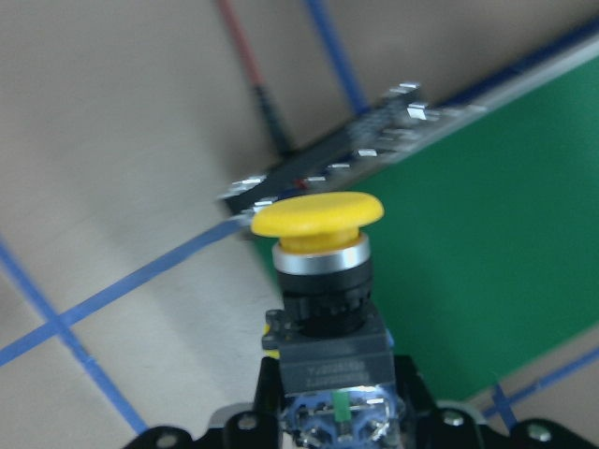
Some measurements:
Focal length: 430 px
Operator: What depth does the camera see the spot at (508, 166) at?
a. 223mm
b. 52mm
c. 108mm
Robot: a. 223mm
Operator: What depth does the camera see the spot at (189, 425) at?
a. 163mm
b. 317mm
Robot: b. 317mm
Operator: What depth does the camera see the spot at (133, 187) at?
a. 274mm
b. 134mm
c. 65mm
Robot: a. 274mm
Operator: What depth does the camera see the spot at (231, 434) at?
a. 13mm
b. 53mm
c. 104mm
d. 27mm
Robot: c. 104mm
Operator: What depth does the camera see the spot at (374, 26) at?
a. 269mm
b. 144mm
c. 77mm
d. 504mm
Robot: a. 269mm
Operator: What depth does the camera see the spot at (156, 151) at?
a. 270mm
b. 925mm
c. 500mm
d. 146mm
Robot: a. 270mm
